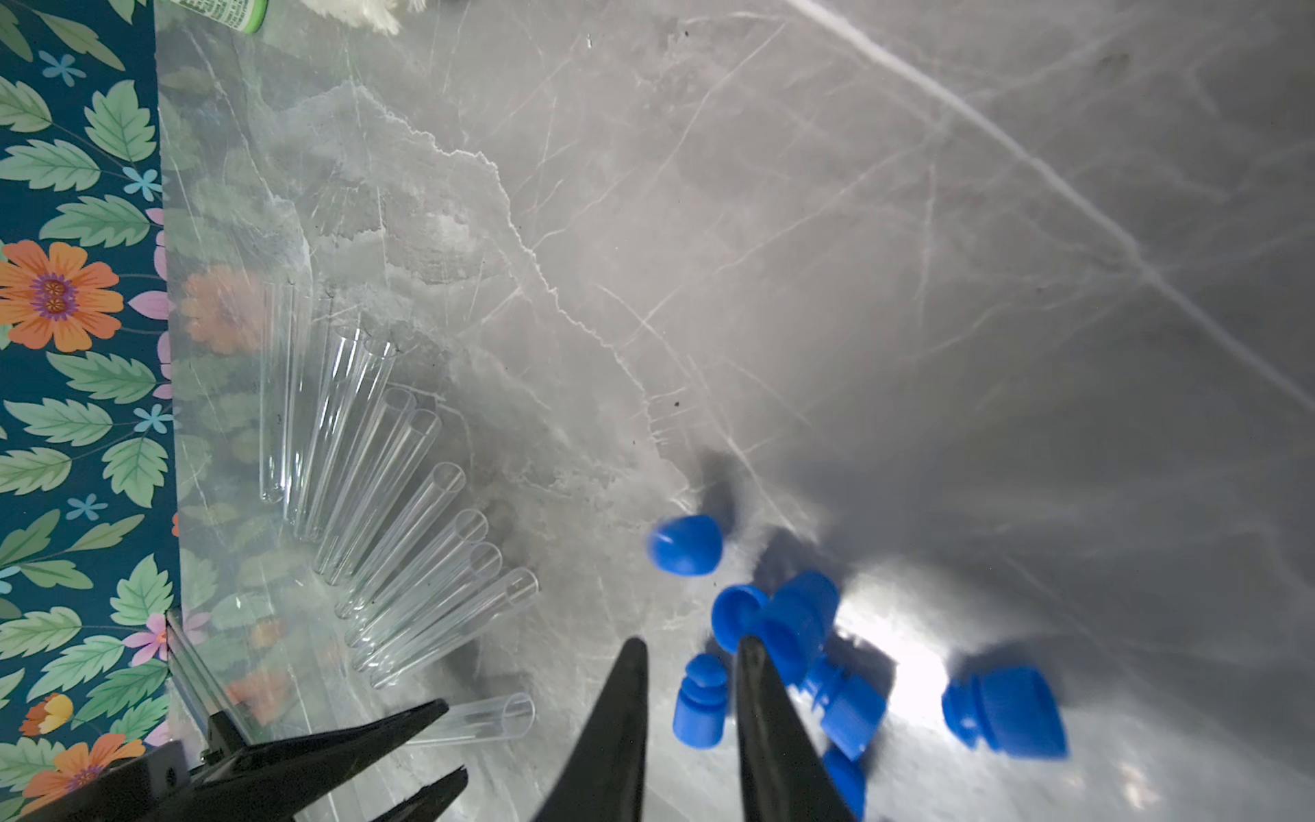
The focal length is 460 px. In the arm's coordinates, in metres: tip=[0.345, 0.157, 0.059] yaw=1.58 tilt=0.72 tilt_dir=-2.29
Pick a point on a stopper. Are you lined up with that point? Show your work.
Stopper: at (700, 700)
Spot straight below the gripper: (747, 606)
Offset right in the picture ~ -0.018 m
Offset up in the picture ~ -0.033 m
Picture right, in the arm's axes = (cos(yaw), sin(yaw)) = (cos(1.58), sin(1.58)) = (-0.009, 1.000)
Picture up, in the arm's axes = (-sin(yaw), cos(yaw)) = (-1.000, -0.009)
Move = offset right * picture right + offset up * picture up = -0.018 * (-0.009, 1.000) + (-0.033) * (-1.000, -0.009) = (0.033, -0.018) m
Goal = tip + move = (0.345, 0.157) + (0.033, -0.018) = (0.378, 0.139) m
Length of the move = sqrt(0.033**2 + (-0.018)**2) = 0.038 m
Lined up (within 0.02 m)? 0.038 >= 0.02, so no
